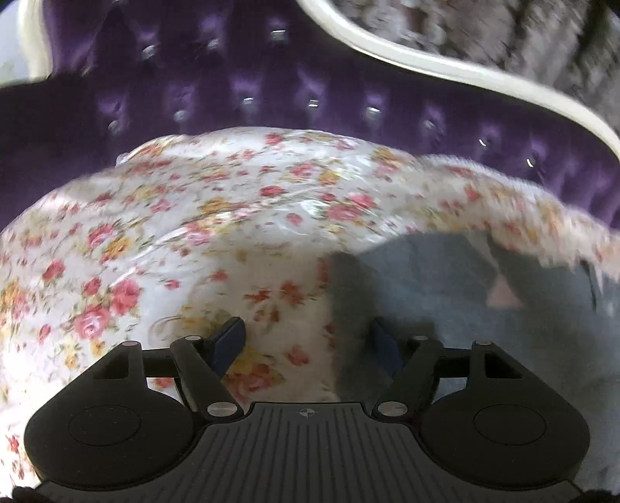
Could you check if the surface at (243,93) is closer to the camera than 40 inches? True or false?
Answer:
true
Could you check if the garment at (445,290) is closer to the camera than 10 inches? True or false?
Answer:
true
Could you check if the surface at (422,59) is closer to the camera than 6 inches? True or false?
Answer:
false
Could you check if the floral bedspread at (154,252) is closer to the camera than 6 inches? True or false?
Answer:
false
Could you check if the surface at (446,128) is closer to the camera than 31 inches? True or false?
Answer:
true
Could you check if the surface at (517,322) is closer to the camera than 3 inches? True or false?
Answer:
false
